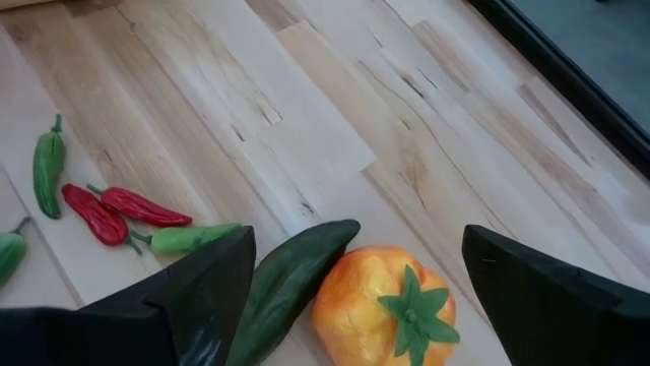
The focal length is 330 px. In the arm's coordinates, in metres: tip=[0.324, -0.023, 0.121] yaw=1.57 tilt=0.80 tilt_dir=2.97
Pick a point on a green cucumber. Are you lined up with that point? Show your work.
Green cucumber: at (289, 280)
Going straight down, the gripper lands at: (320, 282)
Error right in the image ~ -0.018 m
Error up in the image ~ 0.001 m
Image right, in the arm's axes = (cos(yaw), sin(yaw)) = (cos(1.57), sin(1.57)) = (0.001, 1.000)
Image up, in the arm's axes = (-sin(yaw), cos(yaw)) = (-1.000, 0.001)
Move = error right * image right + error up * image up = -0.018 * (0.001, 1.000) + 0.001 * (-1.000, 0.001) = (-0.001, -0.018) m
Target = tip + move = (0.324, -0.023) + (-0.001, -0.018) = (0.323, -0.041) m
Length of the move = sqrt((-0.001)**2 + (-0.018)**2) = 0.018 m
Lined up (within 0.02 m)? 0.018 < 0.02, so yes
